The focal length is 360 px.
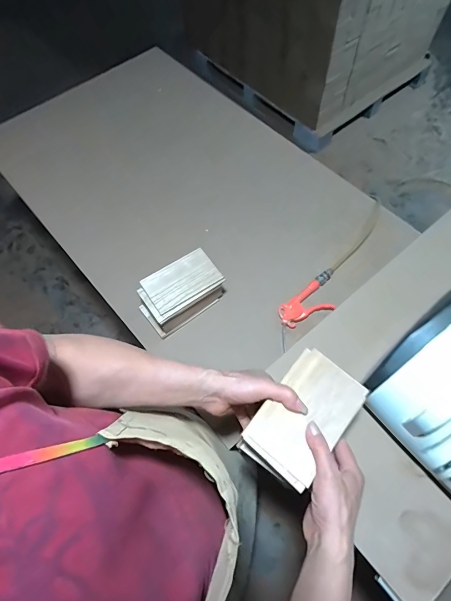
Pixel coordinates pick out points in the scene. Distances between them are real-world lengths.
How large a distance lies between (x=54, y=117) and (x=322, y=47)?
4.318 feet

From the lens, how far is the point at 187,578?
29.9 centimetres

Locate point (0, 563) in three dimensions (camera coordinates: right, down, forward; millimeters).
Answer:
(-99, 116, 159)

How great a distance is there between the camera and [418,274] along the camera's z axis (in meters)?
0.729

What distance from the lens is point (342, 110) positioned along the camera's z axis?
2119 mm

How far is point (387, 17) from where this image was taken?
1.835 meters

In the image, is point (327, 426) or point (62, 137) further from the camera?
point (62, 137)

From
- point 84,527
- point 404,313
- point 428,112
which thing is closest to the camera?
point 84,527

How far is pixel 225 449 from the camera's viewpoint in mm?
713

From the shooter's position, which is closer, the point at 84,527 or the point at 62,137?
the point at 84,527

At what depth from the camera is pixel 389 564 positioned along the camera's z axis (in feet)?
1.746

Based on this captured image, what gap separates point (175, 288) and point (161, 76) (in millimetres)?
946

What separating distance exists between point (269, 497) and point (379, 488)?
856 millimetres

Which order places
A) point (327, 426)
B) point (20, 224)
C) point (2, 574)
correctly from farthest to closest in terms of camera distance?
1. point (20, 224)
2. point (327, 426)
3. point (2, 574)

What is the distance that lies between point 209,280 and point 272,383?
0.356 metres

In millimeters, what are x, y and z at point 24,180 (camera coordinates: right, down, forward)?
(-773, -462, 1385)

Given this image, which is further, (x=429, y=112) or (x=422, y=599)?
(x=429, y=112)

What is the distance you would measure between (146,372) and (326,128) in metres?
2.131

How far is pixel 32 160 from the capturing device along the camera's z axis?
1.329m

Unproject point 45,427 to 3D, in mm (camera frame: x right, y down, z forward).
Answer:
(-123, 87, 246)

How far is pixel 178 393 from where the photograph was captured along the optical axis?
48.6cm

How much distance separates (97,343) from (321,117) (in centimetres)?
201.8

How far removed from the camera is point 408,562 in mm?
529
